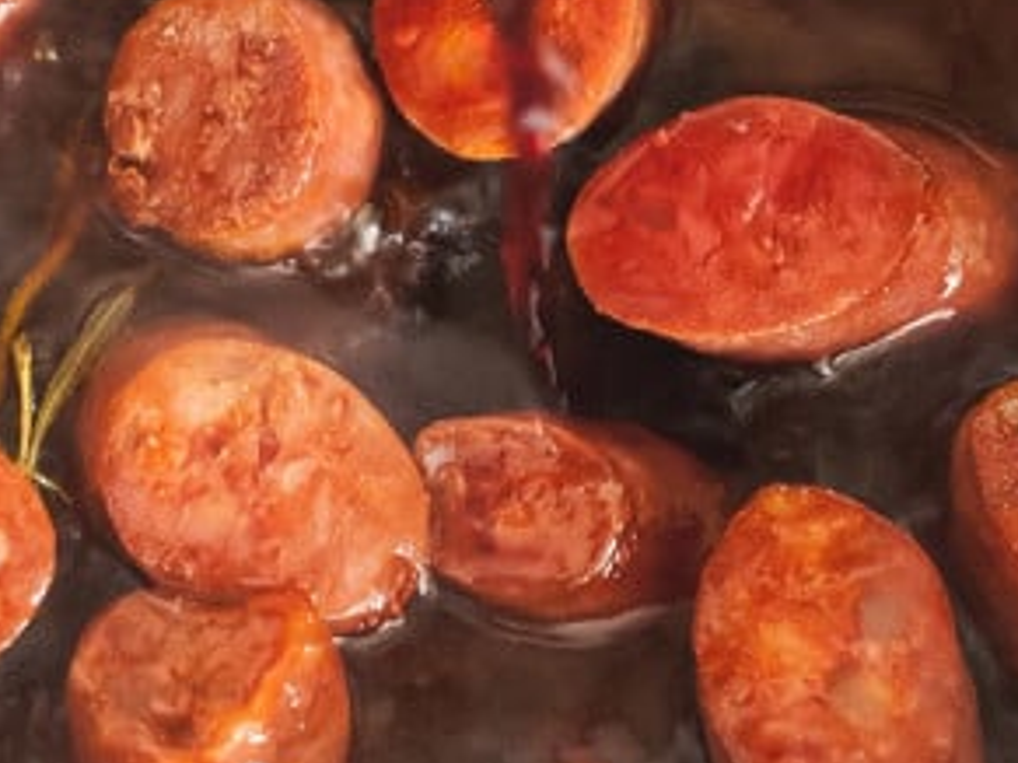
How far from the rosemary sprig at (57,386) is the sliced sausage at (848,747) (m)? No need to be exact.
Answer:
They're about 0.10 m apart.
